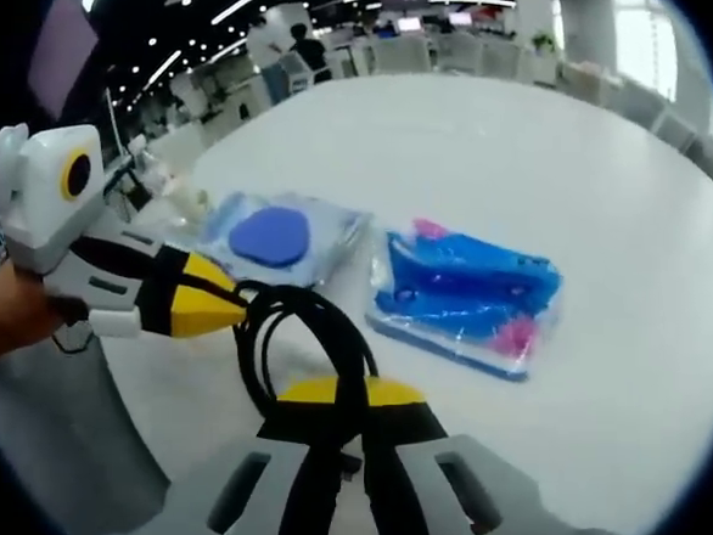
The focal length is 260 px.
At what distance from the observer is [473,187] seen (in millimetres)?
269

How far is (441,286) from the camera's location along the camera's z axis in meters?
0.181

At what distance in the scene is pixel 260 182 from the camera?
0.383m

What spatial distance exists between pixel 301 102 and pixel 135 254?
0.836 metres

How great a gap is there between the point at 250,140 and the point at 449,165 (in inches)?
20.45

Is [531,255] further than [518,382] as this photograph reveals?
Yes

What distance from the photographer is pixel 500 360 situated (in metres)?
0.146

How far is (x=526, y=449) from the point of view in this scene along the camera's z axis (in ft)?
0.346

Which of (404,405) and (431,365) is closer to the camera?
(404,405)

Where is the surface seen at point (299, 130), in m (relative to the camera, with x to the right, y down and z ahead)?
(-0.126, -0.310, 0.517)

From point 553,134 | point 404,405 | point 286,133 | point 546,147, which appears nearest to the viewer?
point 404,405

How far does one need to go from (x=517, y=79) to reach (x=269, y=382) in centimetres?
235.5

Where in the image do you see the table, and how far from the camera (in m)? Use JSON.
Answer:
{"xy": [503, 135], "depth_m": 0.345}

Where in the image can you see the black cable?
(308, 336)

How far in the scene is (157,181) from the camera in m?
0.302

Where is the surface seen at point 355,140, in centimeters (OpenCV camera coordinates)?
(0.0, -22.1, 41.1)

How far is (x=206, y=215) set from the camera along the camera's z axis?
1.081 feet

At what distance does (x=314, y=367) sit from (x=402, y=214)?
0.173 meters

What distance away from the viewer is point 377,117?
1.555 ft
